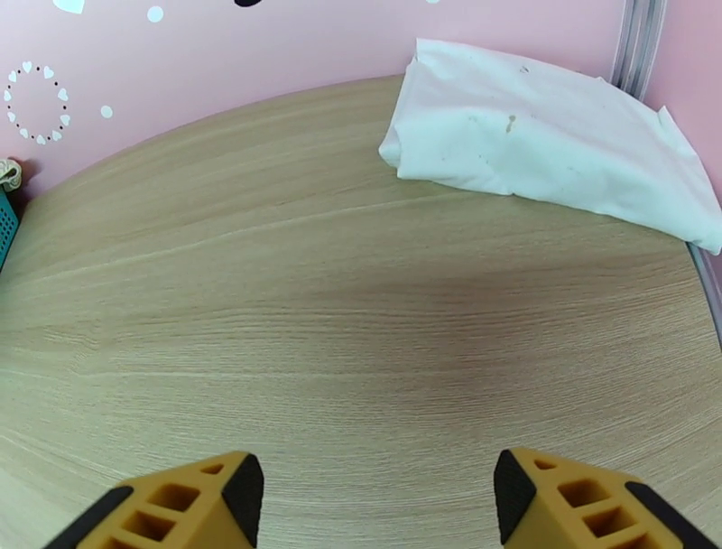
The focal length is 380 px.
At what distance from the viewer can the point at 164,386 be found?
245 mm

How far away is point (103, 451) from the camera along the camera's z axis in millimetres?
223

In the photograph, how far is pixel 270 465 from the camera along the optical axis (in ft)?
0.687

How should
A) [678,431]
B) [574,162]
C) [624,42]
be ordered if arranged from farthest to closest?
1. [624,42]
2. [574,162]
3. [678,431]

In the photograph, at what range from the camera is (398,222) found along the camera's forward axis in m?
0.280

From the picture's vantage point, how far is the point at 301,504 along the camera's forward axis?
19.5 centimetres

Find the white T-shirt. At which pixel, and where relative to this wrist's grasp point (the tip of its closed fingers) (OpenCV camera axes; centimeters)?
(541, 144), offset (11.5, -14.7, 14.6)

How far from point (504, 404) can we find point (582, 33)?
1.325 ft

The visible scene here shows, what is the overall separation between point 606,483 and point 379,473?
0.522 feet

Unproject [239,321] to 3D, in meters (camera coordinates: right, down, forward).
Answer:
(-0.098, 0.027, 0.261)

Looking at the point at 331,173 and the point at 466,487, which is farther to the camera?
the point at 331,173

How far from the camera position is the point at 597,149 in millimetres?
228

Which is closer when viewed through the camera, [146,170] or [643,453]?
[643,453]

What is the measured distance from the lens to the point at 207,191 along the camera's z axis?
1.098 ft

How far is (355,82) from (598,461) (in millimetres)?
423

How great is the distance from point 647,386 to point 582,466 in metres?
0.177

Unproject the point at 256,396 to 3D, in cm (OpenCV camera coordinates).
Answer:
(-7.8, 7.3, 23.2)

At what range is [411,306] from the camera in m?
0.247
